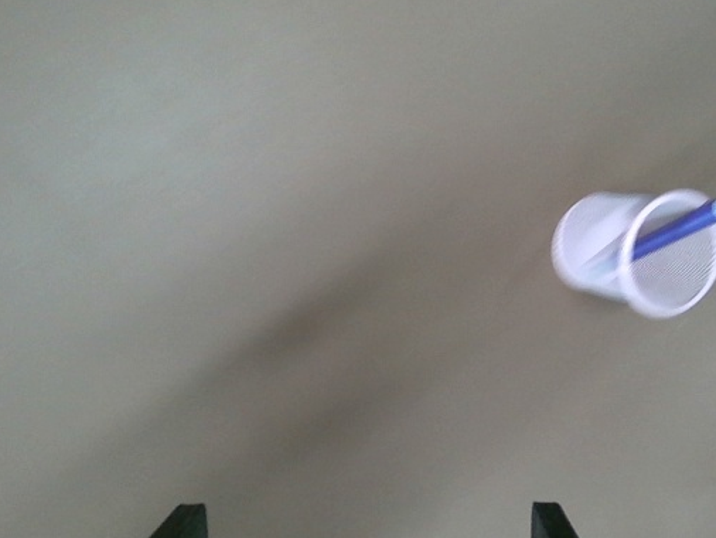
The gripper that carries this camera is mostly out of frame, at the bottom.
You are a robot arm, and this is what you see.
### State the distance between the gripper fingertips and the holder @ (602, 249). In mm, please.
Around 328 millimetres to the holder @ (602, 249).

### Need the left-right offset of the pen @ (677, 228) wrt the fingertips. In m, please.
Something like 0.209 metres right.

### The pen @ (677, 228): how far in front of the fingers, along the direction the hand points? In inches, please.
Close to 9.6 inches.

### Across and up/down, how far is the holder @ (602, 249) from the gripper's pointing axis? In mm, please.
It's 164 millimetres right and 84 millimetres up.

